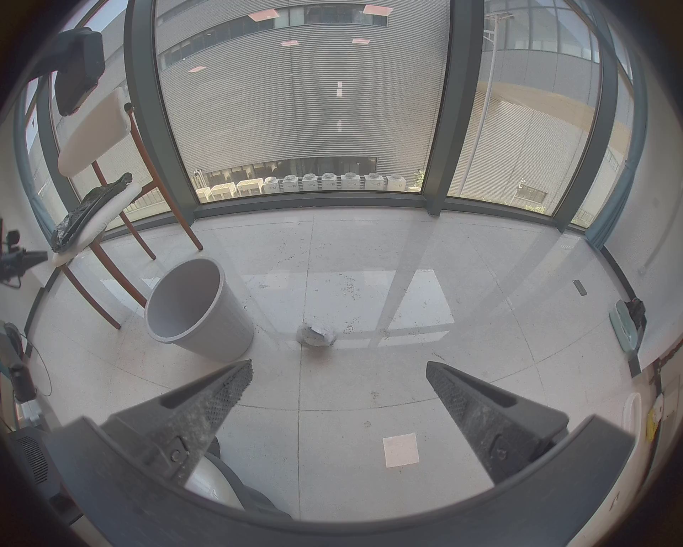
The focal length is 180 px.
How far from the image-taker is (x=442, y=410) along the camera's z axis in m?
0.369
